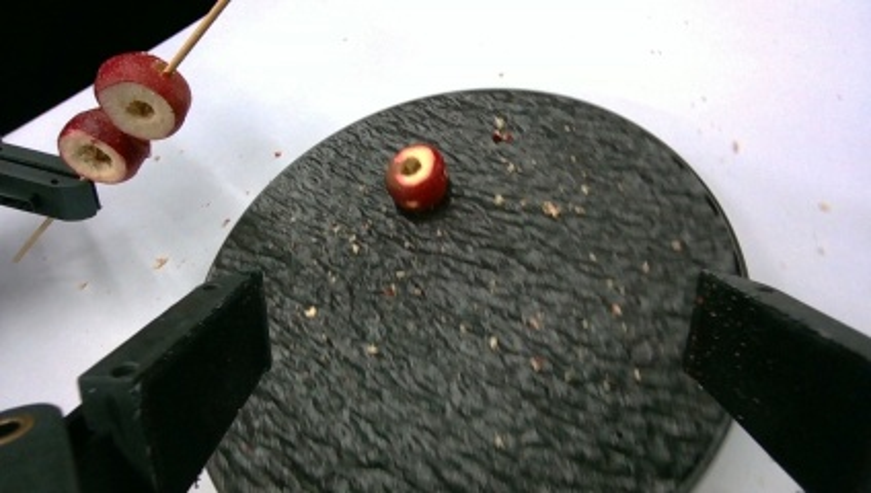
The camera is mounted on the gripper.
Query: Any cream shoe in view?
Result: no
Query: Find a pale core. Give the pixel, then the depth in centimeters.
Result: column 415, row 177, 19.6 centimeters
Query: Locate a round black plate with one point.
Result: column 514, row 309
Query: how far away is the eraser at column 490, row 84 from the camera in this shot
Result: I can't find the eraser in this picture.
